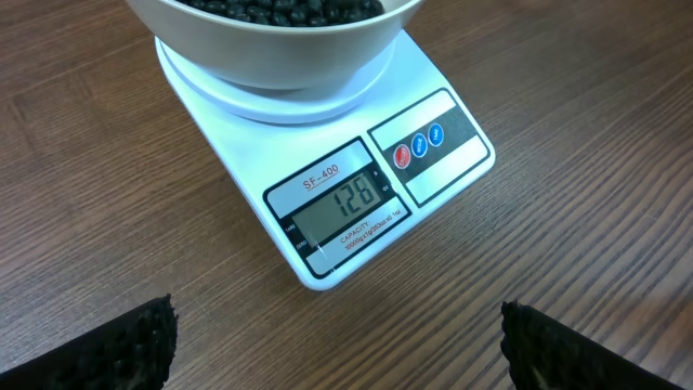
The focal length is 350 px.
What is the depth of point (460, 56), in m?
0.28
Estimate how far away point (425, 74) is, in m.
0.23
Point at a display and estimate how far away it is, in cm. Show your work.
Location: (342, 205)
Endpoints: (302, 232), (373, 184)
Span in pixels = √((373 − 302)² + (232 − 184)²) = 86 px
Real span ≈ 4.9 cm
Depth = focal length × real span ÷ span in pixels = 350 × 4.9 ÷ 86 = 19.9 cm
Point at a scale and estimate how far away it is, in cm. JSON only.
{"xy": [350, 155], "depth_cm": 20.5}
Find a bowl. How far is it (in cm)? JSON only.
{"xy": [273, 57], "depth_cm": 13.9}
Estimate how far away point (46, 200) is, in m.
0.19
